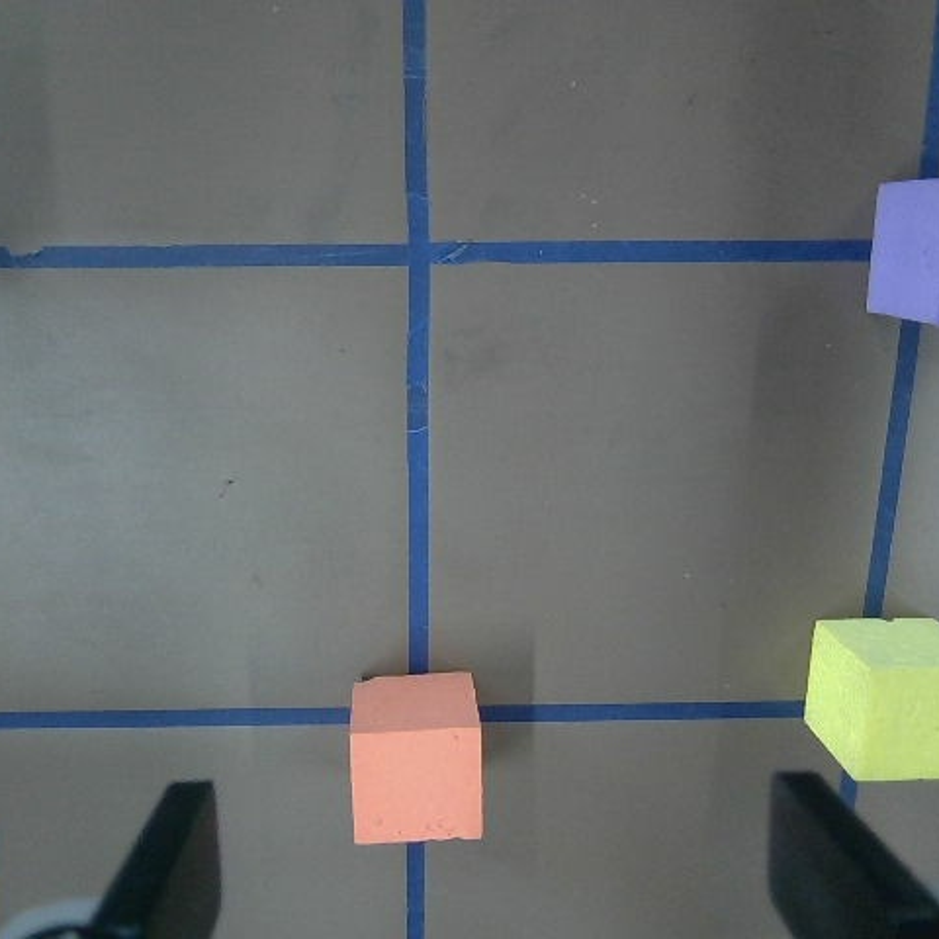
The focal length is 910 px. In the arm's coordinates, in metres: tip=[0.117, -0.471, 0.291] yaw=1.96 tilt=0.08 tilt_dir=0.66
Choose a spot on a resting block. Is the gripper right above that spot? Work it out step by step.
Resting block: at (900, 693)
Spot straight below the gripper: (435, 478)
Gap right in the image ≈ 0.211 m
Gap up in the image ≈ -0.096 m
Image right, in the arm's axes = (cos(yaw), sin(yaw)) = (cos(1.96), sin(1.96)) = (-0.379, 0.925)
Image up, in the arm's axes = (-sin(yaw), cos(yaw)) = (-0.925, -0.379)
Move = gap right × image right + gap up × image up = 0.211 × (-0.379, 0.925) + (-0.096) × (-0.925, -0.379) = (0.009, 0.232) m
Target = tip + move = (0.117, -0.471) + (0.009, 0.232) = (0.126, -0.239) m
Length of the move = √(0.009² + 0.232²) = 0.232 m
Lined up (within 0.02 m)? 0.232 ≥ 0.02, so no
